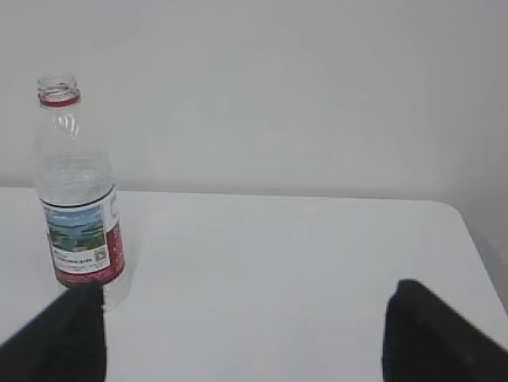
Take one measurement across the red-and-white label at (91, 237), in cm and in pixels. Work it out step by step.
True size ≈ 5.8 cm
Edge pixels: (50, 244), (120, 233)
Size in pixels = √((120 − 50)² + (244 − 233)²) = 71 px
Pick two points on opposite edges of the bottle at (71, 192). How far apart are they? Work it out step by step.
True size ≈ 6.0 cm
Edge pixels: (41, 199), (115, 184)
Size in pixels = √((115 − 41)² + (199 − 184)²) = 76 px
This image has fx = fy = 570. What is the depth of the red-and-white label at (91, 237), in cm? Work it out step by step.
Depth = focal length × true size ÷ size in pixels = 570 × 5.8 ÷ 71 = 46.6 cm
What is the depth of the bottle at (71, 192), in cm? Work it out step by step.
Depth = focal length × true size ÷ size in pixels = 570 × 6.0 ÷ 76 = 45.0 cm
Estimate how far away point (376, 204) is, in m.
0.692
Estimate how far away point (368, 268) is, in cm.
58.9
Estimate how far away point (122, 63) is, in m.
0.646
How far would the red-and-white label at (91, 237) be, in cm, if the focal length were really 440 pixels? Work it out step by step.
Depth = focal length × true size ÷ size in pixels = 440 × 5.8 ÷ 71 = 35.9 cm
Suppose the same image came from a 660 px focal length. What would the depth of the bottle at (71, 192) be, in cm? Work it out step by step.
Depth = focal length × true size ÷ size in pixels = 660 × 6.0 ÷ 76 = 52.1 cm
